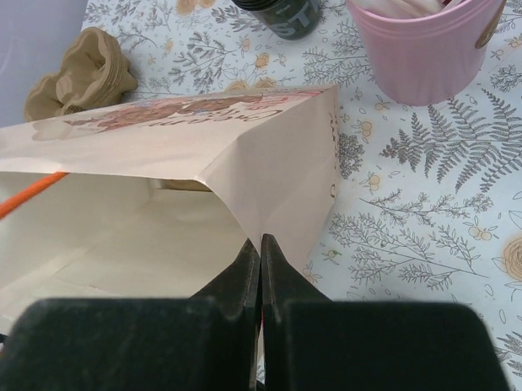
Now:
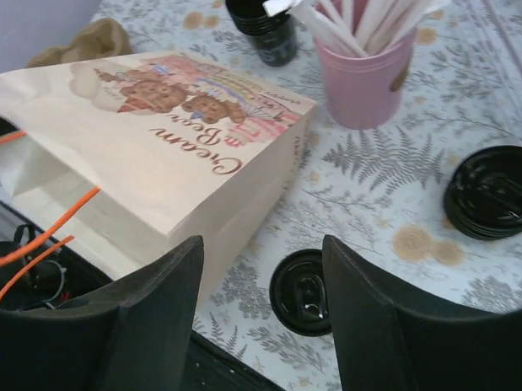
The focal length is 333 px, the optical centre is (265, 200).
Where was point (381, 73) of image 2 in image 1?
[465, 28]
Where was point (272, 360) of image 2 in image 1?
out of view
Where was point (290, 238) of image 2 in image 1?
[355, 264]
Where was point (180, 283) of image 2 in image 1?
on the gripper
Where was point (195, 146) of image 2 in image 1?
moved
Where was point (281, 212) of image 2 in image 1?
[337, 232]
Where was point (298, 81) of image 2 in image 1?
[330, 52]
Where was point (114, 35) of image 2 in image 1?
[100, 47]
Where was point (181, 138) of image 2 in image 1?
moved
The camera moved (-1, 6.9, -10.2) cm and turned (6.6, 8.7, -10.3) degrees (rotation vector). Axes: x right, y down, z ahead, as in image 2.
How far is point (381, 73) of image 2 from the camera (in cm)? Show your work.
Same point in image 1: (465, 28)
Lens distortion: small
Corrected for the turn = (465, 28) rotated by (-6.6, -8.7, 10.3) degrees = (415, 114)
Disparity in y = 114 - 73 = 41 px
Pixels from centre = 114 - 200 = -86 px
Depth = (focal length * move down - pixels from centre * move ahead) / disparity = (333 * 6.9 - (-86) * (-10.2)) / 41 = (2297.7 - 877.2) / 41 = 1420.5 / 41 = 34.6 cm
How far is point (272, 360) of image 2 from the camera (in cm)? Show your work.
Same point in image 1: out of view, so can't triangulate
Depth: about 42.8 cm
